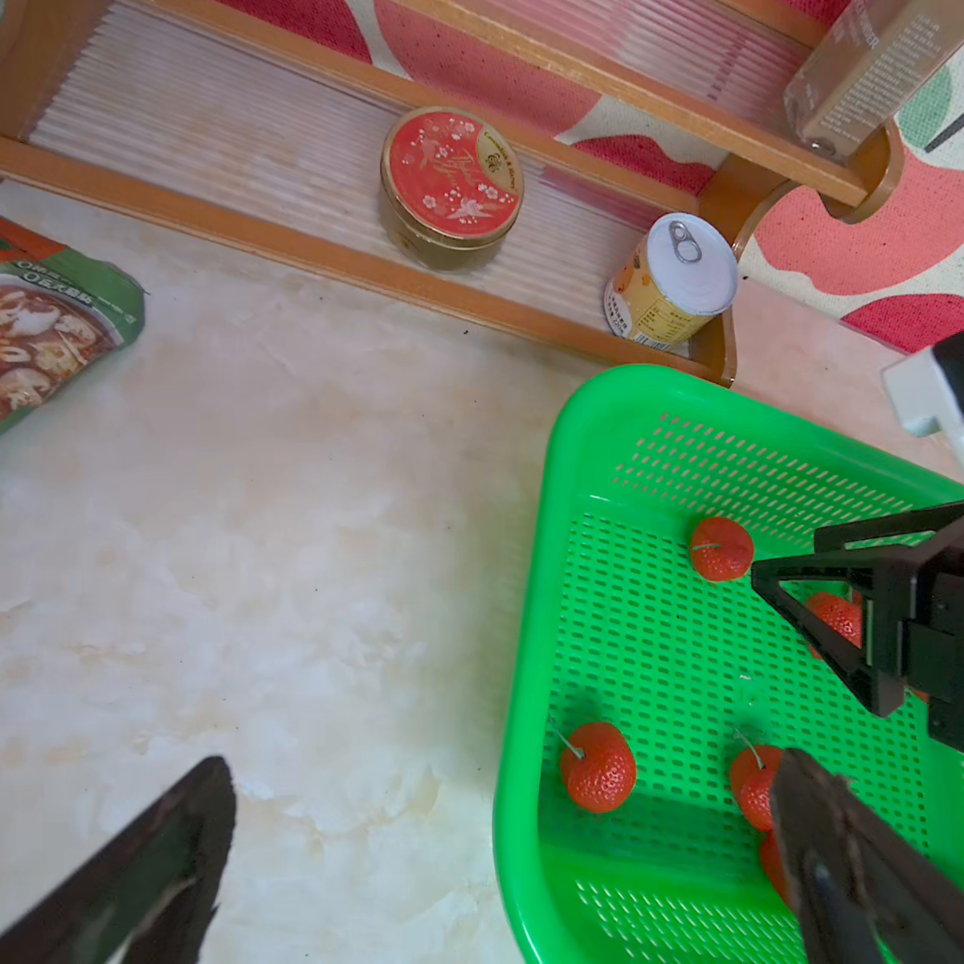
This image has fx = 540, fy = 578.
### How far off are the gripper fingertips from the wooden rack located at (170, 112), in centimeters? Just the number.
45

### How far off are the gripper fingertips from the green basket located at (652, 651), in centimeters? Just the number.
26

### How far off are the gripper fingertips from the can located at (454, 182), in centimeters? Just the number.
35

